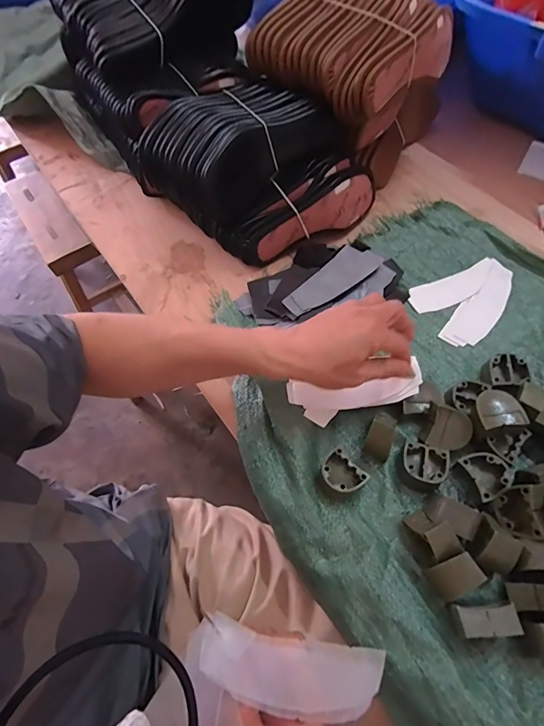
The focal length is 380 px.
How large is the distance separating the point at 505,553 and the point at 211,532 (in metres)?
0.306

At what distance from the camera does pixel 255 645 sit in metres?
0.248

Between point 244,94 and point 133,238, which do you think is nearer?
point 244,94

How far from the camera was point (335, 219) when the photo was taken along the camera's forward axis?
1.807 ft

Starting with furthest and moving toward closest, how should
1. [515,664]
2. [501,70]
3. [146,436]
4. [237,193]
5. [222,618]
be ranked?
[146,436] > [501,70] > [237,193] > [515,664] > [222,618]

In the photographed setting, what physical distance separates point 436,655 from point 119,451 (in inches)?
41.96

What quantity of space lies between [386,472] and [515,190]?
0.510 metres

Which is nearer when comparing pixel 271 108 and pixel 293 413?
pixel 293 413

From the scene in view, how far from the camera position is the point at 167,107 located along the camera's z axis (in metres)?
0.517

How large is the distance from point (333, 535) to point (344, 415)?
12.8 cm

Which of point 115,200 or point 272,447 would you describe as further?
point 115,200

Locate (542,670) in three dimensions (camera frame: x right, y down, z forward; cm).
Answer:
(22.2, 25.2, 31.5)

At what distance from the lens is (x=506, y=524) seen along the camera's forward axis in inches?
13.69

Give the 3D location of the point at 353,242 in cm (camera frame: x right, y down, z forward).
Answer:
(12.2, -18.0, 57.1)

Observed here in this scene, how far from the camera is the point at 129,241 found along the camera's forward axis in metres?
0.606

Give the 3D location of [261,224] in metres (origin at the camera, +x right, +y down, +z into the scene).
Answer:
(-0.015, -0.191, 0.530)

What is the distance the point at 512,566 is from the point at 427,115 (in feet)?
2.378

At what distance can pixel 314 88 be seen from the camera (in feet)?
1.666

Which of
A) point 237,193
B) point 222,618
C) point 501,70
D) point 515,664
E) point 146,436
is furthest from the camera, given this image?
point 146,436

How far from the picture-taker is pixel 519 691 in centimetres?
30.7

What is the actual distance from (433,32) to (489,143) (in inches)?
9.81

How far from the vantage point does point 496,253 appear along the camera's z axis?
0.538m

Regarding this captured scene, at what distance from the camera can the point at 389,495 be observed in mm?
386
